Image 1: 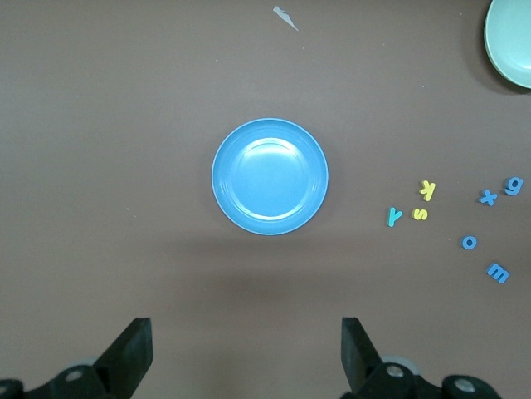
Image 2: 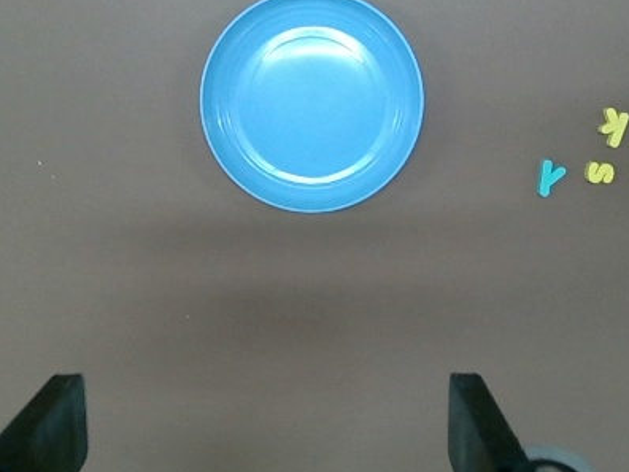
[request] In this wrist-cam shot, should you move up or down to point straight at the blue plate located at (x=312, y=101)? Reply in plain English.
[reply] Up, in the image.
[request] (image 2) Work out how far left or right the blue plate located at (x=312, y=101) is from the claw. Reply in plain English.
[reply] 0.013 metres right or so.
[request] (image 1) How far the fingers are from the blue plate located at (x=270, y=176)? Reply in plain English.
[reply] approx 0.411 metres
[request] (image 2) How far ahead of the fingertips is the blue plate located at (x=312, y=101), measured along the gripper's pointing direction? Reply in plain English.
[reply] About 0.404 metres along the axis.
